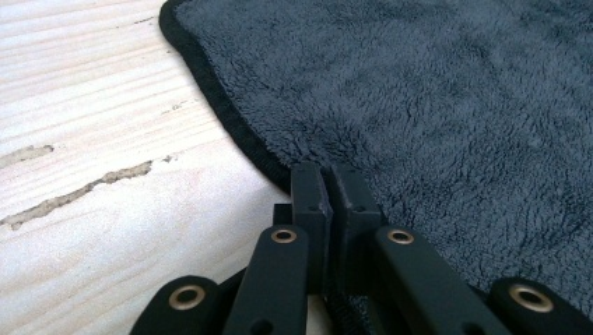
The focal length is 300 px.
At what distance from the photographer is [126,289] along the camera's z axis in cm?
9.6

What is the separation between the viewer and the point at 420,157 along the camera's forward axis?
0.375ft

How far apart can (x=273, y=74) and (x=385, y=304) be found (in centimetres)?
11.1

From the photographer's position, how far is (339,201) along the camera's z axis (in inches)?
3.31

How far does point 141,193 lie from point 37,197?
35 millimetres

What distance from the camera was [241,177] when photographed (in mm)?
119

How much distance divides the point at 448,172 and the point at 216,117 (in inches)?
3.74

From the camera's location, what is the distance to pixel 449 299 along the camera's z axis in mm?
52

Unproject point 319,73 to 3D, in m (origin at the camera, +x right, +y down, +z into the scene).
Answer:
(0.011, -0.046, 0.146)

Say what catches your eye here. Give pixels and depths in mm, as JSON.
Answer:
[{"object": "cloth", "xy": [448, 105], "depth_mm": 140}]

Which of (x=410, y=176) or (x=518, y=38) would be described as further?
(x=518, y=38)

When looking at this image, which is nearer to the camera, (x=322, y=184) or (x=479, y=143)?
(x=322, y=184)

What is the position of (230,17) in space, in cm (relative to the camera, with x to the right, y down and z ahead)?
(-3.5, -7.9, 15.8)

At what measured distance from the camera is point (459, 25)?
17.5 centimetres

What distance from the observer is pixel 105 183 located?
4.40 inches

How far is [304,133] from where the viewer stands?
0.372 feet

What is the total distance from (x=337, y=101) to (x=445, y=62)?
0.074m

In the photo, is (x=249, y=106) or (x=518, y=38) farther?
(x=518, y=38)
